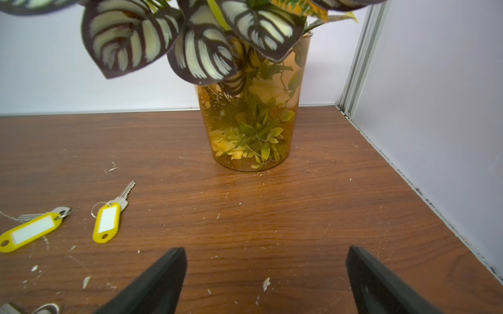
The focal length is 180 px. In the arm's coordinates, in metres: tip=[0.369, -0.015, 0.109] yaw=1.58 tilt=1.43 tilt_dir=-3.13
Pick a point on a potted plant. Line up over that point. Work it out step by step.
Potted plant: at (250, 122)
Spot straight below the gripper: below the picture
Gap right in the picture ≈ -0.018 m
Gap up in the picture ≈ 0.170 m
Picture right, in the arm's axes = (cos(yaw), sin(yaw)) = (cos(1.58), sin(1.58)) = (-0.009, 1.000)
Picture up, in the arm's axes = (-sin(yaw), cos(yaw)) = (-1.000, -0.009)
Move = gap right × picture right + gap up × picture up = -0.018 × (-0.009, 1.000) + 0.170 × (-1.000, -0.009) = (-0.170, -0.020) m
Goal = tip + move = (0.369, -0.015) + (-0.170, -0.020) = (0.199, -0.035) m
Length of the move = √((-0.170)² + (-0.020)²) = 0.171 m
Lined up before the move (within 0.02 m)? 0.171 ≥ 0.02, so no
